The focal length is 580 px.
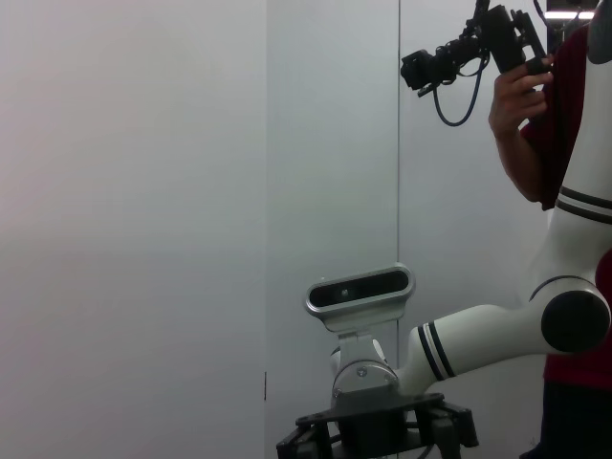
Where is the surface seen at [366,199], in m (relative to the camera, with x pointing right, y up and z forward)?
(0.143, 0.070, 1.240)

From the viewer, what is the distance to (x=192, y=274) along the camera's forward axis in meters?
0.81

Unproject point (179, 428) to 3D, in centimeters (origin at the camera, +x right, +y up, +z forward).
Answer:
(-16.4, -26.9, 80.2)

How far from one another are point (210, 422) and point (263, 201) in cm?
31.7

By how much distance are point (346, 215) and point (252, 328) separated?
46.2 centimetres

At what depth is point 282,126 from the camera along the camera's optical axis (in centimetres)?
121.6

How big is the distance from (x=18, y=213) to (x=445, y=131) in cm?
88.9

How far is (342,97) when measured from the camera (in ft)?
4.11

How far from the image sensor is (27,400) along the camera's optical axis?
75.0cm

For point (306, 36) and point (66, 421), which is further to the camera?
point (306, 36)

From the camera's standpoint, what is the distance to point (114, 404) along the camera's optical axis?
78.0 cm

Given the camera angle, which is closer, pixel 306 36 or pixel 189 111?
pixel 189 111

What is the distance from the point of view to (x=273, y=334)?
1.02m

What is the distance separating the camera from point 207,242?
2.681 feet

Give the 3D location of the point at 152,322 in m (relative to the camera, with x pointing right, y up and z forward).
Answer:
(-0.200, -0.124, 0.795)

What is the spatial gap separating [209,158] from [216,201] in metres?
0.06

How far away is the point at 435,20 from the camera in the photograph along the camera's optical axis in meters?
1.39

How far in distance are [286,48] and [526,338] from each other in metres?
0.91

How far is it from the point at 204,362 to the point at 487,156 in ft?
2.67

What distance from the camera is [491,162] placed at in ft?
4.27

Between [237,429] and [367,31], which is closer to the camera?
[237,429]
